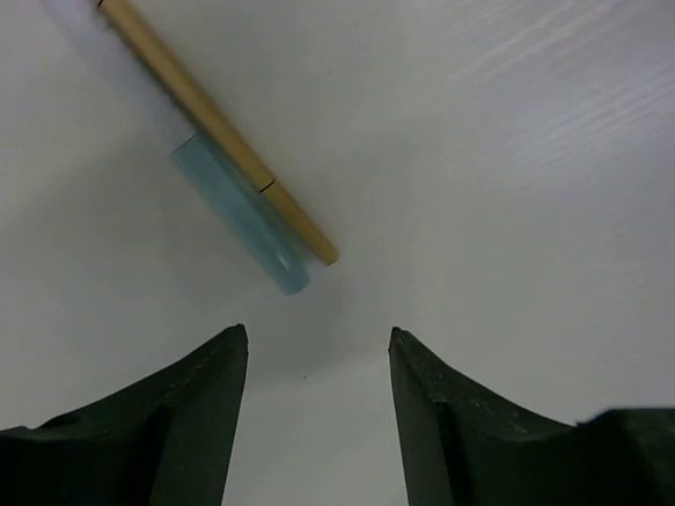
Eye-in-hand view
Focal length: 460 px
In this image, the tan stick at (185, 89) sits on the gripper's left.
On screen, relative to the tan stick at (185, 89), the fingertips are lower.
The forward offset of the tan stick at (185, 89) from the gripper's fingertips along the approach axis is 6.5 centimeters.
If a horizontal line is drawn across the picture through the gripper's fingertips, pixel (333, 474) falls below it.
